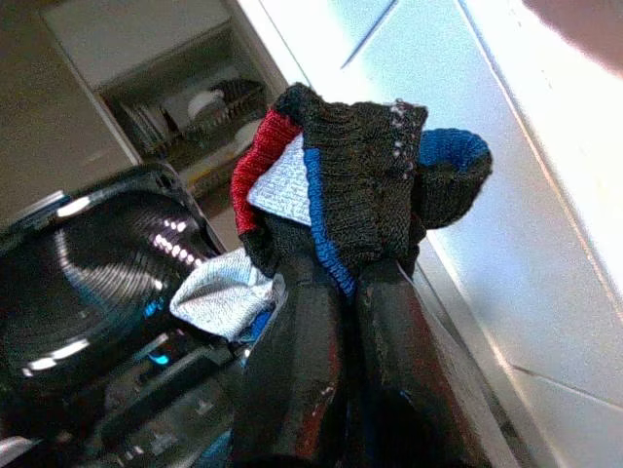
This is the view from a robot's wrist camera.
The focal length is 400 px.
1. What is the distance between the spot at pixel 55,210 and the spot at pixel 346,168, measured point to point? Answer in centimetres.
Roughly 73.8 cm
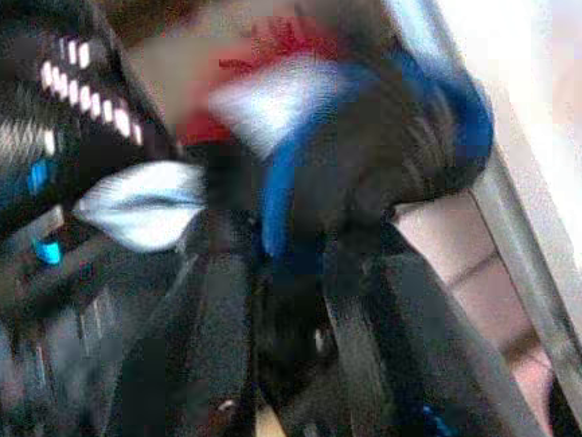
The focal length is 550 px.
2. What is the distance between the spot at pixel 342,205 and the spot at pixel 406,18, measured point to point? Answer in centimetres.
Roughly 22.6 cm
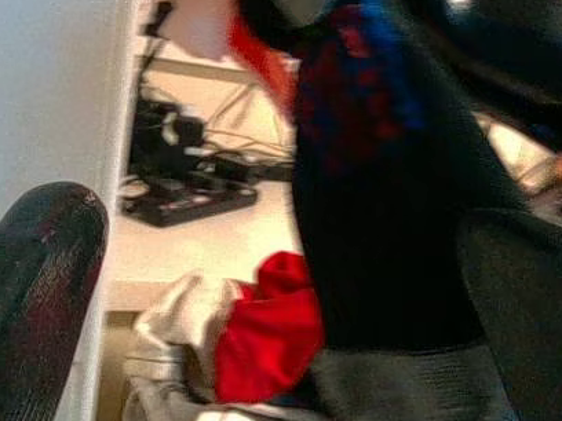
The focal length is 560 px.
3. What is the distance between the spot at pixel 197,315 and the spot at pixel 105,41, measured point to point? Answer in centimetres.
Roughly 21.0 cm
